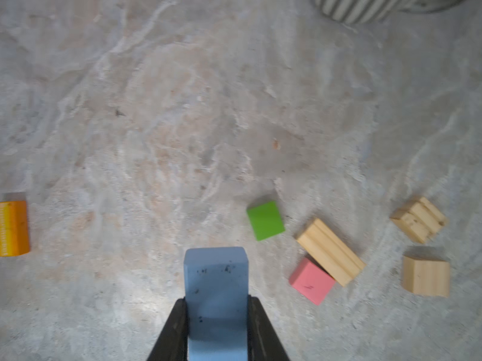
Not the length, the width: how wide is the green cube?
[A] 3.0cm
[B] 1.4cm
[A] 3.0cm

Tell me how wide the long tan block at (x=330, y=251) is.
[A] 2.9cm
[B] 1.4cm
[A] 2.9cm

Work out how far the blue block at (x=216, y=281) is from the camera's viewpoint.
[A] 5.0cm
[B] 15.7cm
[C] 8.9cm
[C] 8.9cm

Checking: how far is the grooved tan block at (x=418, y=220) from my camera right now?
[A] 18.6cm
[B] 8.7cm
[A] 18.6cm

